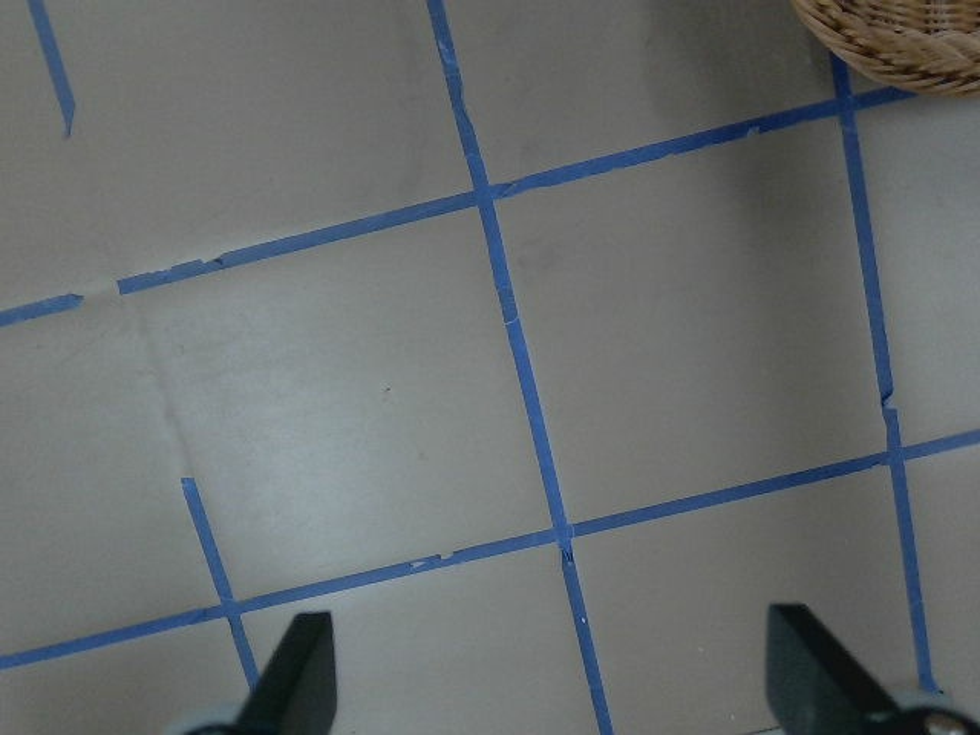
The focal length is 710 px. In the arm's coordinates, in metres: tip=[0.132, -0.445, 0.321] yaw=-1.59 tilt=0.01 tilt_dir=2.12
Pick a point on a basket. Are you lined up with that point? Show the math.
Basket: pixel (910, 45)
Where the gripper would land: (515, 397)
Error right in the image: about 0.233 m
Error up in the image: about 0.210 m
Image right, in the arm's axes = (cos(yaw), sin(yaw)) = (cos(-1.59), sin(-1.59)) = (-0.019, -1.000)
Image up, in the arm's axes = (-sin(yaw), cos(yaw)) = (1.000, -0.019)
Move = error right * image right + error up * image up = 0.233 * (-0.019, -1.000) + 0.210 * (1.000, -0.019) = (0.206, -0.237) m
Goal = tip + move = (0.132, -0.445) + (0.206, -0.237) = (0.338, -0.682) m
Length of the move = sqrt(0.206^2 + (-0.237)^2) = 0.314 m
Lined up (within 0.02 m)? 0.314 >= 0.02, so no
